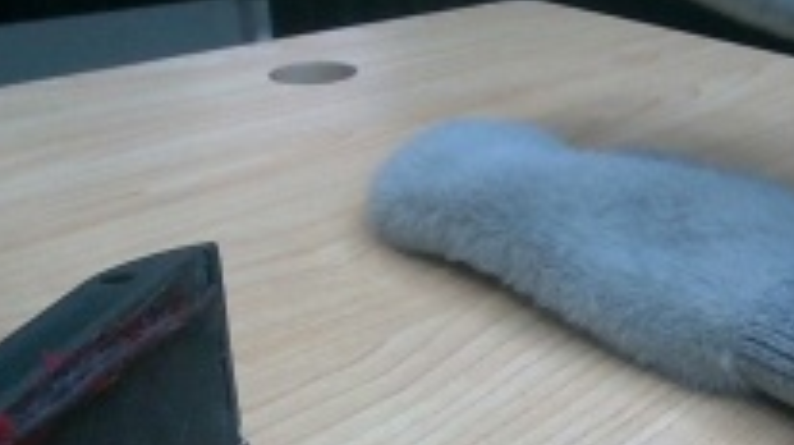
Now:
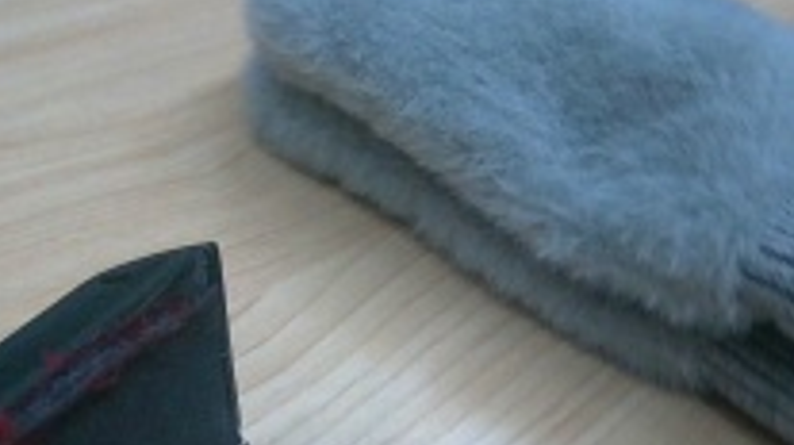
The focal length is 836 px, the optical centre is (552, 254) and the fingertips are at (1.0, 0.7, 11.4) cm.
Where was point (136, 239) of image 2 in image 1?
[289, 309]
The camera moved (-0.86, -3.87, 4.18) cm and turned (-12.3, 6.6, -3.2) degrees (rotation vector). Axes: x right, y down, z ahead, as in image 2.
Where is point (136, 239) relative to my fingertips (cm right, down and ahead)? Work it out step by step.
Same point in image 1: (289, 309)
Lens distortion: small
Without the rotation = (289, 309) rotated by (12.3, -6.6, 3.2) degrees = (177, 108)
Shift in y = 108 - 239 = -131 px
Pixels from centre = 108 - 254 = -146 px
Depth = (focal length × move down - pixels from centre × move ahead) / shift = (836 × (-3.87) - (-146) × 4.18) / (-131) = (-3235.32 - (-610.28)) / (-131) = -2625.04 / (-131) = 20.0 cm
Right of the camera = (x - centre x) × depth / focal length = (136 - 552) × 20.0 / 836 = -10.0 cm
Down from the camera = (y - centre y) × depth / focal length = (239 - 254) × 20.0 / 836 = -0.4 cm
Offset = (right, down, depth) - fingertips = (-10.0, -0.4, 20.0) - (1.0, 0.7, 11.4) = (-11.0, -1.1, 8.6) cm
Between the fingers? no
